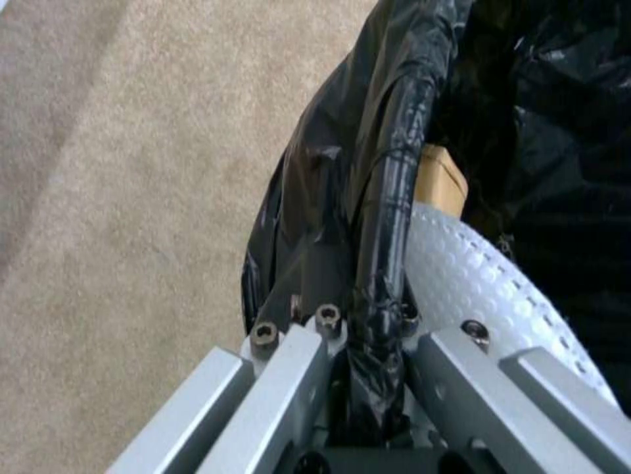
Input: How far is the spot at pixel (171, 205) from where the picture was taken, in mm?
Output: 470 millimetres
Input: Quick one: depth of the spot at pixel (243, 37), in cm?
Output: 63.2 centimetres
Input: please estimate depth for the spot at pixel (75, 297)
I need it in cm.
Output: 38.9 centimetres
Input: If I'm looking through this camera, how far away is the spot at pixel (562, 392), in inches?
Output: 2.7 inches
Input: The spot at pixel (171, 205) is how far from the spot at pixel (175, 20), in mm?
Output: 263 millimetres
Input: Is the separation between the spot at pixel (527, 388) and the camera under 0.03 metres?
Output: no
